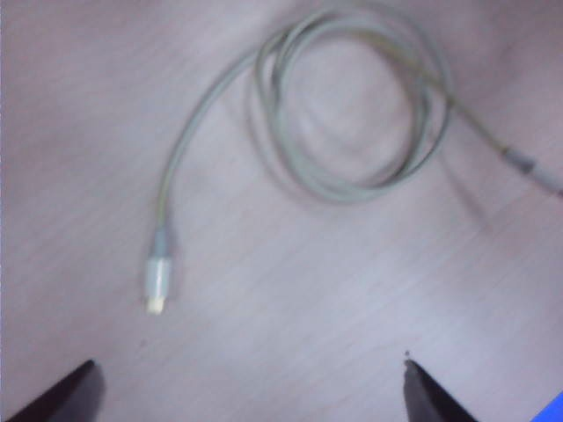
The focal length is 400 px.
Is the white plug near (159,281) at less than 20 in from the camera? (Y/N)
Y
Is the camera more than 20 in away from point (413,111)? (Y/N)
N
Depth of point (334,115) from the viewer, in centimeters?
approximately 18.7 cm
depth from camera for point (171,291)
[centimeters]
approximately 17.8 cm
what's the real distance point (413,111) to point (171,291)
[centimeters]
approximately 14.3 cm
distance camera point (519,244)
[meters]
approximately 0.224 m
